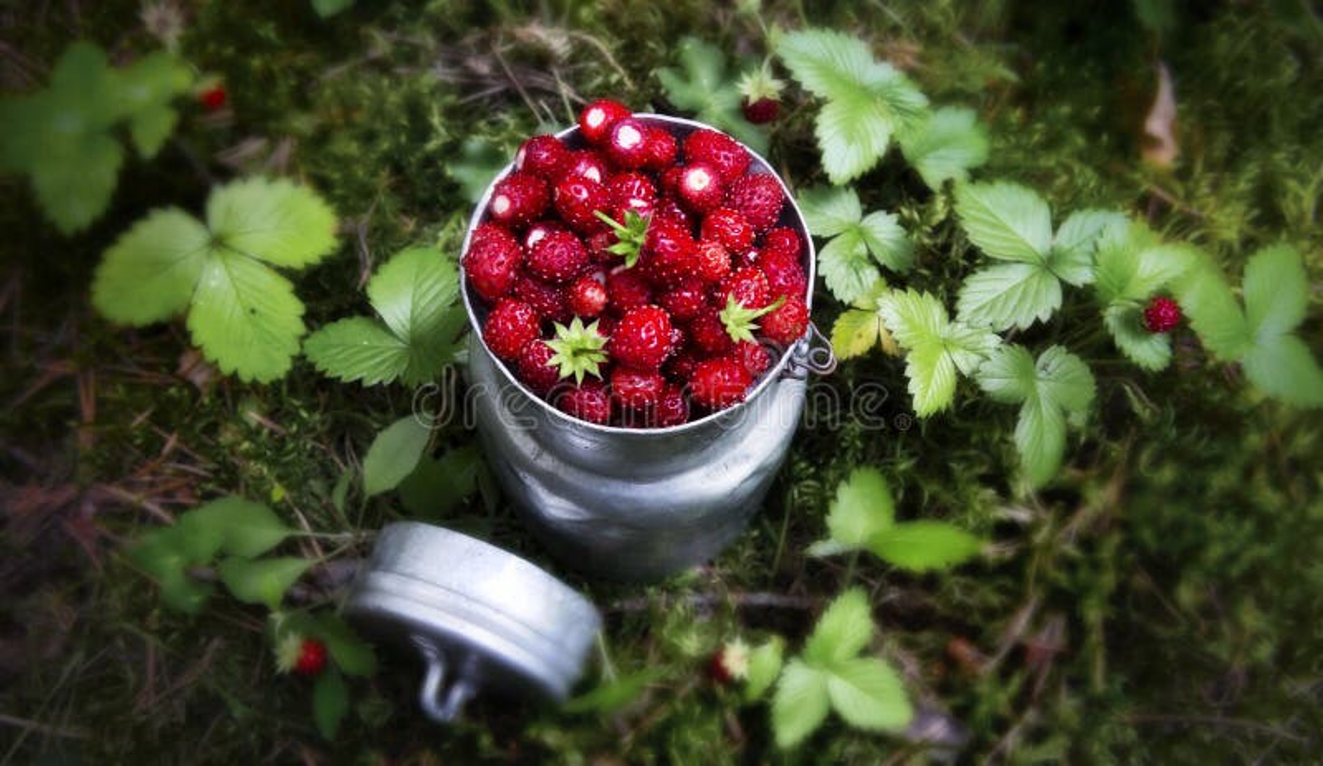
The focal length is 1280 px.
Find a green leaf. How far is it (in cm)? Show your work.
Location: (850, 98)
Edges: (809, 30), (885, 153)
Apparent size = √((885 - 809)² + (153 - 30)²) = 145 px
Real size ≈ 5.0 cm
Depth = focal length × real size / apparent size = 1280 × 5.0 / 145 = 44.1 cm
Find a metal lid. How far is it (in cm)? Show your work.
Location: (472, 617)
Edges: (362, 571), (581, 664)
Apparent size = √((581 - 362)² + (664 - 571)²) = 238 px
Real size ≈ 7.1 cm
Depth = focal length × real size / apparent size = 1280 × 7.1 / 238 = 38.2 cm
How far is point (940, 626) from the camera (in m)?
0.476
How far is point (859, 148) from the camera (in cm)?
43.6
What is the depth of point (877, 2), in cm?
52.8
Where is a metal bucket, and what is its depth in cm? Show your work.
Location: (640, 469)
Edges: (515, 505), (829, 356)
Apparent size = √((829 - 515)² + (505 - 356)²) = 348 px
Real size ≈ 10.8 cm
Depth = focal length × real size / apparent size = 1280 × 10.8 / 348 = 39.7 cm
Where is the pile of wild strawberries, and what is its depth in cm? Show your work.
Location: (635, 272)
Edges: (473, 232), (807, 311)
Apparent size = √((807 - 473)² + (311 - 232)²) = 343 px
Real size ≈ 9.5 cm
Depth = focal length × real size / apparent size = 1280 × 9.5 / 343 = 35.5 cm
